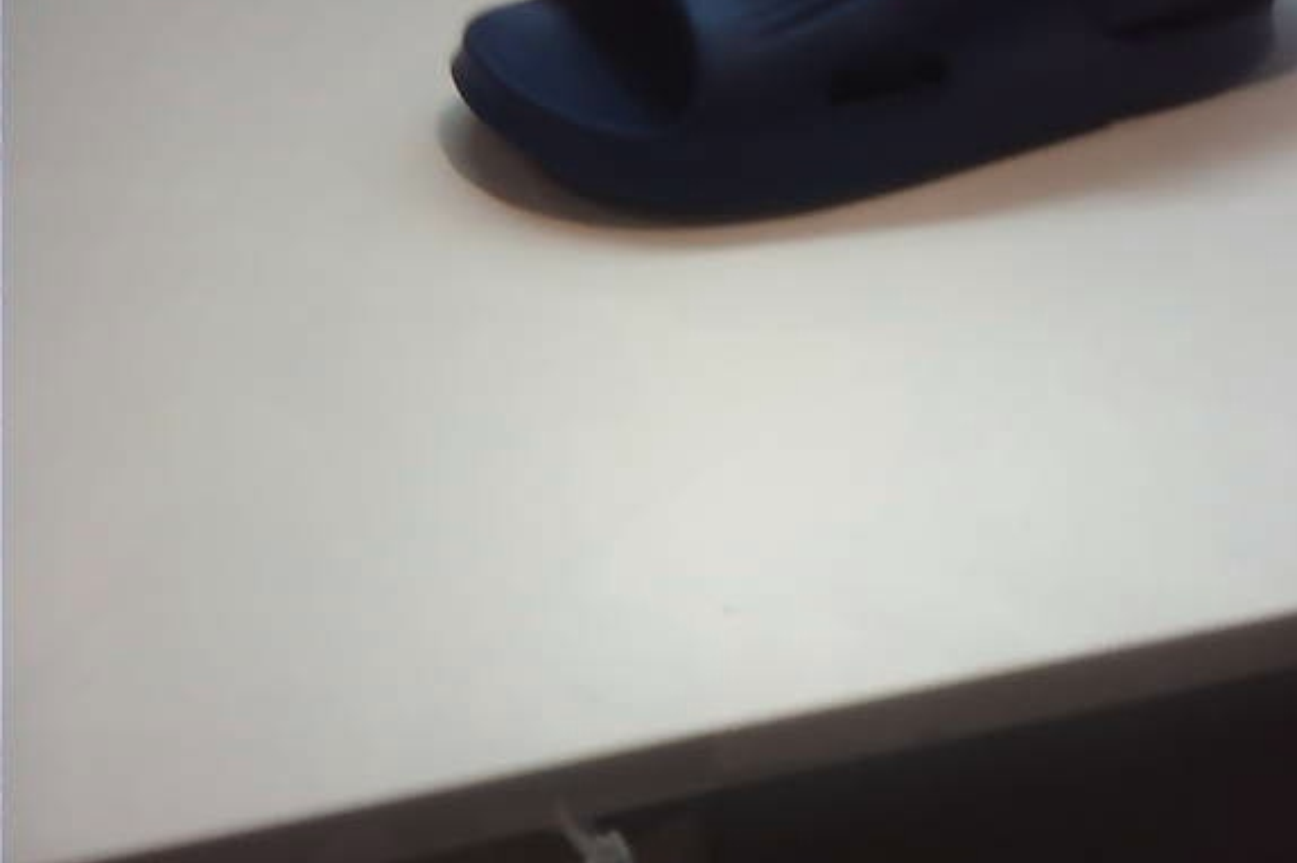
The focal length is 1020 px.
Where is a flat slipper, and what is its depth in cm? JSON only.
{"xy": [862, 57], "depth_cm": 28.4}
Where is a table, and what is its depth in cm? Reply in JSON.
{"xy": [679, 461], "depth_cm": 22.7}
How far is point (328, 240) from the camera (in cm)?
28.0
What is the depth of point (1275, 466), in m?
0.229
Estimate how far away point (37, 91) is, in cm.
33.2
